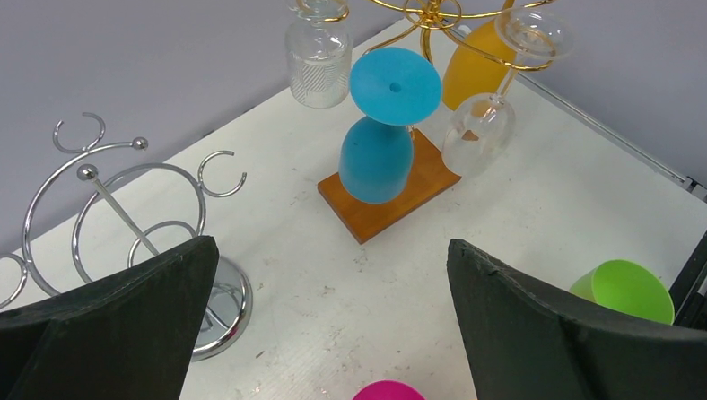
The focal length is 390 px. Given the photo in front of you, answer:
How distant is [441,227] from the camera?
0.622 m

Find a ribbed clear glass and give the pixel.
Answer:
(318, 56)

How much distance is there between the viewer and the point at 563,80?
81.5cm

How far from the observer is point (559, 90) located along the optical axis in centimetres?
83.3

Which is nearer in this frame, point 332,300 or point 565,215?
point 332,300

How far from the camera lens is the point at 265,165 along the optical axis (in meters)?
0.657

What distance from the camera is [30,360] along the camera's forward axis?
0.198 feet

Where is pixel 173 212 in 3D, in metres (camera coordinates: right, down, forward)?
(-0.283, 0.019, 0.602)

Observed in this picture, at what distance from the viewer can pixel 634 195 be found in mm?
681

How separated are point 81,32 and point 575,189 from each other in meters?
0.759

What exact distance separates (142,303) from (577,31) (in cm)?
86.4

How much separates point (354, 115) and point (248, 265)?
340mm

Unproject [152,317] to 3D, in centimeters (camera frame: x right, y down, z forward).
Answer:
(-5.2, 3.1, 9.9)

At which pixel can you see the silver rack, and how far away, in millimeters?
[137, 206], 601 millimeters

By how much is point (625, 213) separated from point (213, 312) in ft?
2.220

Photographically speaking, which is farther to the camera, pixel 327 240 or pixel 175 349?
pixel 327 240

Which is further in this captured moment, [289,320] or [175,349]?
[289,320]

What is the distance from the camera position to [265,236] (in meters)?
0.592

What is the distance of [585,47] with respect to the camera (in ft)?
2.459
